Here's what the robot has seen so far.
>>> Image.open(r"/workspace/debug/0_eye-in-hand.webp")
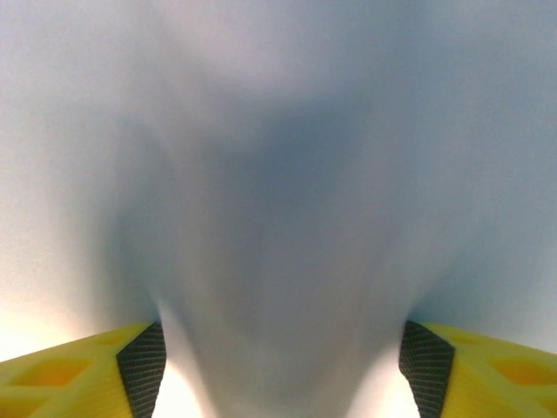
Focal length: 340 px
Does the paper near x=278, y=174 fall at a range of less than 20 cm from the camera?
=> Yes
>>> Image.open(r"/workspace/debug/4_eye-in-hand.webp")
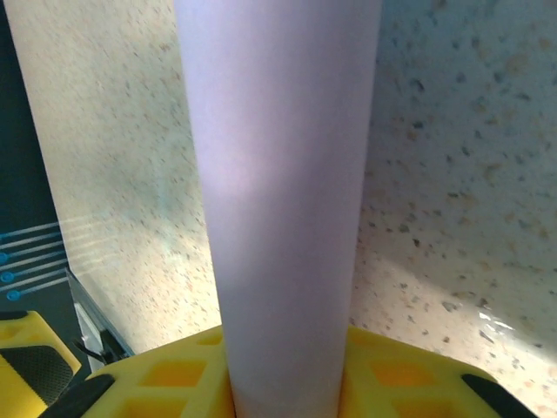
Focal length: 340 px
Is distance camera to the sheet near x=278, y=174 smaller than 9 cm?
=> Yes
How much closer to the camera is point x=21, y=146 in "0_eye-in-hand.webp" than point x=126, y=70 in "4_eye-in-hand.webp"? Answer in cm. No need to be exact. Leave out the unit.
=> 15
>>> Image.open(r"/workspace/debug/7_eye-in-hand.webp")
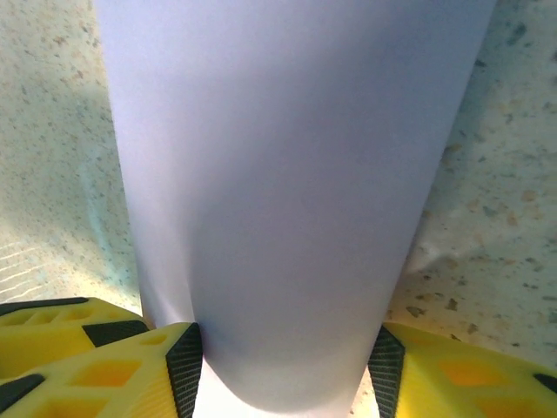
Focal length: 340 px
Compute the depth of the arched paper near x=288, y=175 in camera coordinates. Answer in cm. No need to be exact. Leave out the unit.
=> 7
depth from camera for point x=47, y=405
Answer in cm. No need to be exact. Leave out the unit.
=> 6
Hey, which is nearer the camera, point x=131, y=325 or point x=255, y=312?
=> point x=255, y=312
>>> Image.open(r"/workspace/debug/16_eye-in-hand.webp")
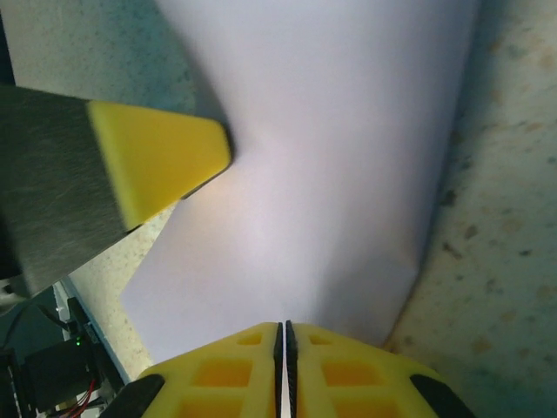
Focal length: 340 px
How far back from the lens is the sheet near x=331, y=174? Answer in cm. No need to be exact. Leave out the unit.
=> 9
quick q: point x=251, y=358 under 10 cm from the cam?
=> Yes
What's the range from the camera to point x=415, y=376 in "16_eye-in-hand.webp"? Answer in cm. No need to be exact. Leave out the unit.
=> 6
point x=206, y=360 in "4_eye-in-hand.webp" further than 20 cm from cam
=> No
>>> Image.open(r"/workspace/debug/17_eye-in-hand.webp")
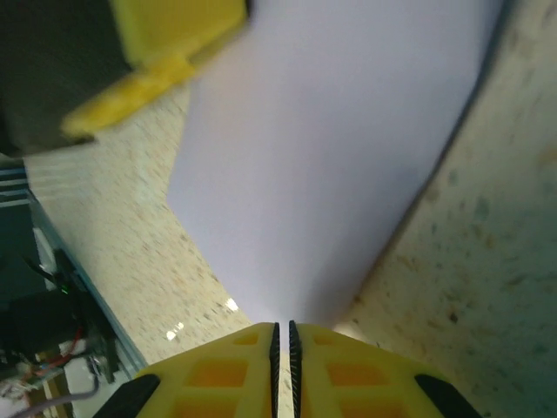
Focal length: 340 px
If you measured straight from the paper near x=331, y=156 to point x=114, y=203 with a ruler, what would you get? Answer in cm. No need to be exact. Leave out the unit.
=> 19
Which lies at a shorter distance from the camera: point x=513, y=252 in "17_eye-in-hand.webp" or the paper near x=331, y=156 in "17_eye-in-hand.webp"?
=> point x=513, y=252 in "17_eye-in-hand.webp"
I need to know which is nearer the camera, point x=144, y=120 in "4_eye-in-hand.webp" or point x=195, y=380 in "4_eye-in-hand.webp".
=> point x=195, y=380 in "4_eye-in-hand.webp"
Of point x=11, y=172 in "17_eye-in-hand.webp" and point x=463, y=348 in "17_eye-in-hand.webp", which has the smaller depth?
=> point x=463, y=348 in "17_eye-in-hand.webp"
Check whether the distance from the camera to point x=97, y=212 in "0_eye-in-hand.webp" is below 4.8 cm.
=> No
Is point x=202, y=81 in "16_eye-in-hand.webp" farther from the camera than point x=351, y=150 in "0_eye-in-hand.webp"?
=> Yes
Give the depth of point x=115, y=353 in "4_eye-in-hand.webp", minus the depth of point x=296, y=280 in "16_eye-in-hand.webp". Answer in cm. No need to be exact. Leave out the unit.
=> 34
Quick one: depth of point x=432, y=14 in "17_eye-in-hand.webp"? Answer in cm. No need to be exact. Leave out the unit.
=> 6
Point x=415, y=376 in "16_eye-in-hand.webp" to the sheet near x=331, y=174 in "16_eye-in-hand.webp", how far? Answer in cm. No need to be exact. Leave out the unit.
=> 5
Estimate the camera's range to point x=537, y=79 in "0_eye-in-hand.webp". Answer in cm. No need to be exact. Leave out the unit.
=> 7
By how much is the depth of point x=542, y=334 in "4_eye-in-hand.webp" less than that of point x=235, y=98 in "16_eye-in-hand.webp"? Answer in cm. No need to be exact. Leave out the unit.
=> 2
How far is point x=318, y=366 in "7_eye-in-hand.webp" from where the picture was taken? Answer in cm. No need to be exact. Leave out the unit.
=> 9
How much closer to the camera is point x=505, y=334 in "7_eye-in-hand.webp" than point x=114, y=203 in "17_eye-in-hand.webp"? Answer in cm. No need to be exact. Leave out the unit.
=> 16
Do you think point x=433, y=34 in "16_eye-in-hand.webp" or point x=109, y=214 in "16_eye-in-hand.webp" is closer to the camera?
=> point x=433, y=34 in "16_eye-in-hand.webp"
